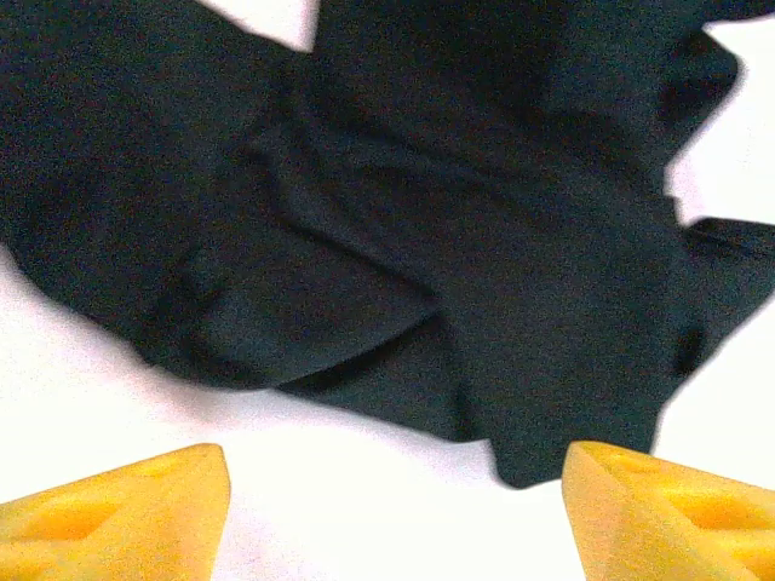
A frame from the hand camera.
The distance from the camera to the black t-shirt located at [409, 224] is 0.17 m.
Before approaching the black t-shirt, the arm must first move 0.01 m right and 0.02 m up.
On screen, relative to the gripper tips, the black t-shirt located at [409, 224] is higher.
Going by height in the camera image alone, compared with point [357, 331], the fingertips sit lower.
